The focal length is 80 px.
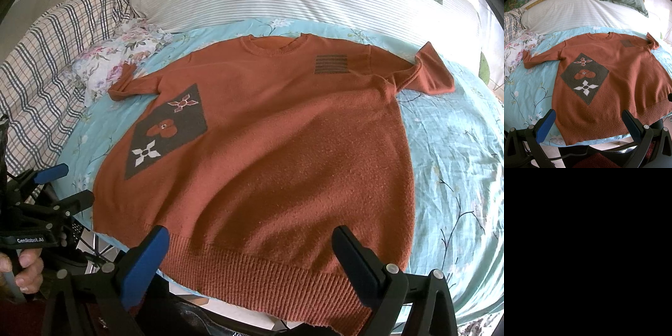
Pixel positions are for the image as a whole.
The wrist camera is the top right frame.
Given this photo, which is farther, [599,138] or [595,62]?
[595,62]

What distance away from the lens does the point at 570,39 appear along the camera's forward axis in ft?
1.454

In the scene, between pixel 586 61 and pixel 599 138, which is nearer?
pixel 599 138

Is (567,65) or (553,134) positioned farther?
(567,65)

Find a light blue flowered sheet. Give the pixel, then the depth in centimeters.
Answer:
(525, 90), 27.4 centimeters

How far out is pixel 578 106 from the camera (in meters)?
0.197

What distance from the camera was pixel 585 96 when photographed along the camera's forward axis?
0.702 feet

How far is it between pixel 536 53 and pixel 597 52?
1.373ft

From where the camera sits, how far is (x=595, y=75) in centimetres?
25.8

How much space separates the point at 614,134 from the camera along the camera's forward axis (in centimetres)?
15.3

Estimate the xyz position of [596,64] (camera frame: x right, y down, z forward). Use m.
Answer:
(0.030, -0.073, 0.287)

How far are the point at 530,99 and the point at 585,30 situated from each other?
579 millimetres

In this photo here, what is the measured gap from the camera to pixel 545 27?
485 mm

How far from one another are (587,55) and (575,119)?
245 millimetres

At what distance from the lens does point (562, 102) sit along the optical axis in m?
0.211

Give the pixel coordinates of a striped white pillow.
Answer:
[583, 15]

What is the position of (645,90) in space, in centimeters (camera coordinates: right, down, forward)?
(18.1, 1.9, 20.3)

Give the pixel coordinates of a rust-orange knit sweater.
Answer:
[623,77]

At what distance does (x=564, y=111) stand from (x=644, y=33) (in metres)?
0.952

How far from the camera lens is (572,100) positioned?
20.9 cm

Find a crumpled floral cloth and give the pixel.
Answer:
(516, 49)
